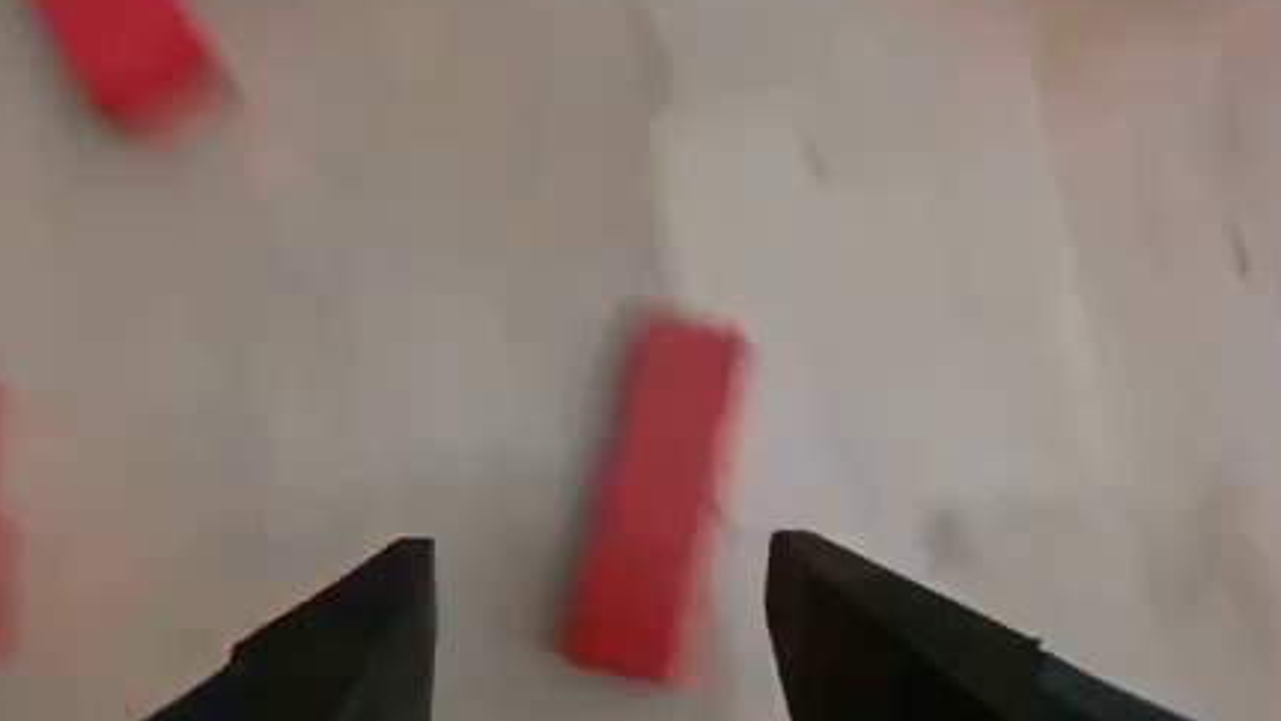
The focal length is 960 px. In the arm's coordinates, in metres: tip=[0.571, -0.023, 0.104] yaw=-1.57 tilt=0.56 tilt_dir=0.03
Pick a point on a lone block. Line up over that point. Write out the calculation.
Lone block: at (647, 490)
Going straight down, the gripper lands at: (573, 587)
Offset right in the picture: about 0.015 m
Offset up in the picture: about 0.020 m
Picture right, in the arm's axes = (cos(yaw), sin(yaw)) = (cos(-1.57), sin(-1.57)) = (0.001, -1.000)
Picture up, in the arm's axes = (-sin(yaw), cos(yaw)) = (1.000, 0.001)
Move = offset right * picture right + offset up * picture up = 0.015 * (0.001, -1.000) + 0.020 * (1.000, 0.001) = (0.020, -0.015) m
New position = tip + move = (0.571, -0.023) + (0.020, -0.015) = (0.591, -0.038) m
Length of the move = sqrt(0.020^2 + (-0.015)^2) = 0.025 m
Lined up before moving (within 0.02 m)? 0.025 >= 0.02, so no
